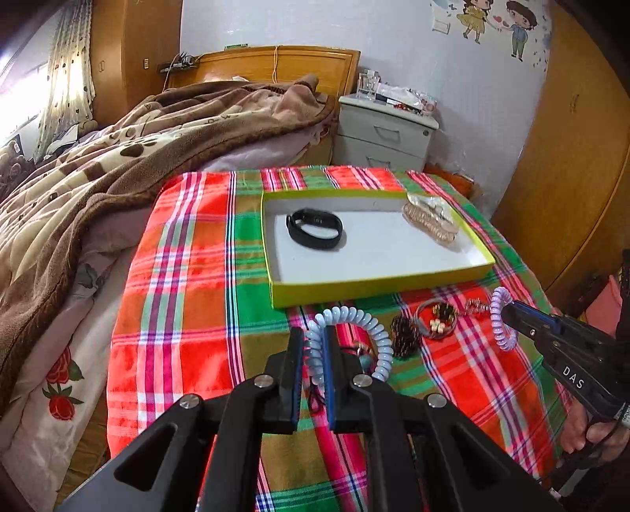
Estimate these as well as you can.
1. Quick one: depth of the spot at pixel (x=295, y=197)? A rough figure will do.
298 mm
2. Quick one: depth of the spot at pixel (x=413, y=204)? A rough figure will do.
303 mm
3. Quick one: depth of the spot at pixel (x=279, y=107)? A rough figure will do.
778 mm
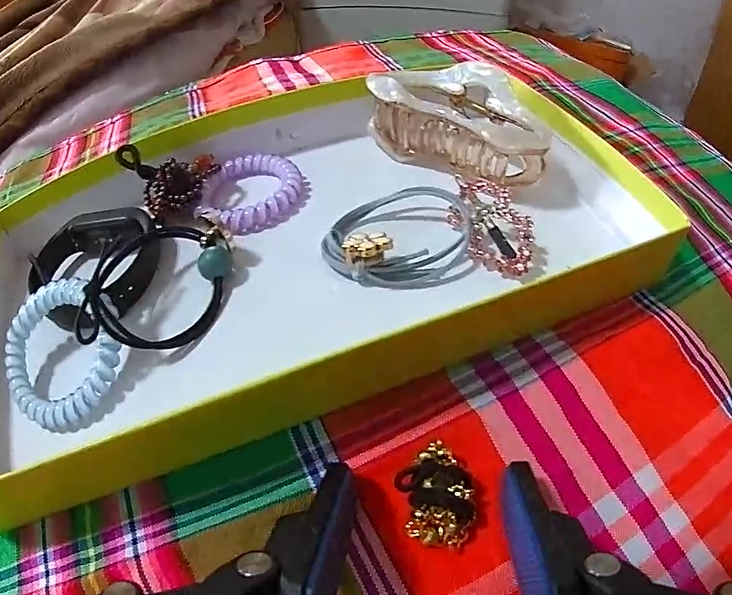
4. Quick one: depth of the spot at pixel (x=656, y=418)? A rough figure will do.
127 mm
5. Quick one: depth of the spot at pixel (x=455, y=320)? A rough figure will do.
122 mm
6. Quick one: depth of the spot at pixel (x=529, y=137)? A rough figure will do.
175 mm
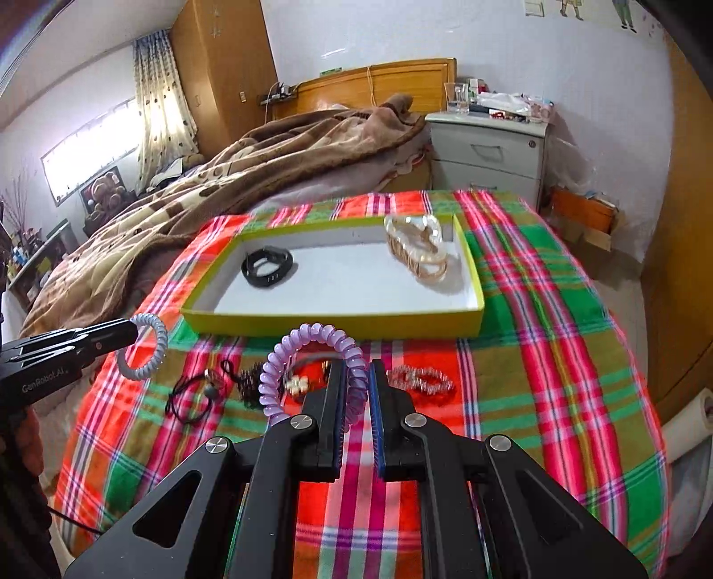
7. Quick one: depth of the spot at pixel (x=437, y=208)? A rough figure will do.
360 mm
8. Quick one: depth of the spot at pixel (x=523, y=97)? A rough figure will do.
715 mm
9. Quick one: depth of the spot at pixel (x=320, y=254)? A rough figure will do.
319 mm
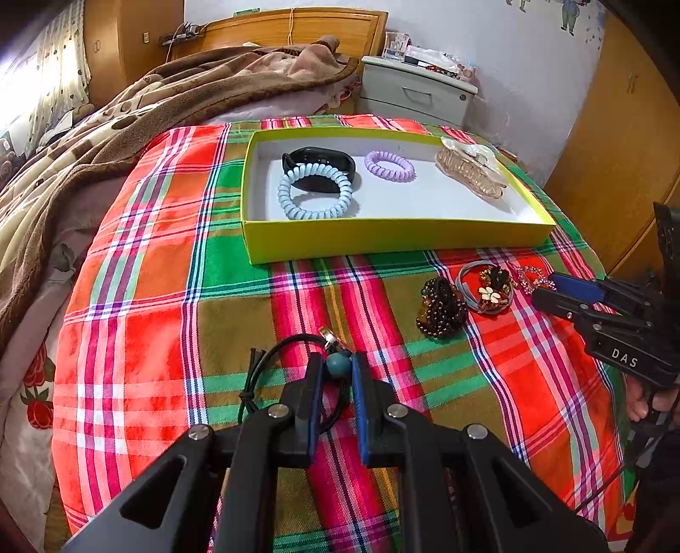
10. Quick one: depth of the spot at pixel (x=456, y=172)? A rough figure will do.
243 mm
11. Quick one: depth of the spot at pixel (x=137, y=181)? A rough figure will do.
202 mm
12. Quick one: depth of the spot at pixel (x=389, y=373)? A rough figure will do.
128 mm
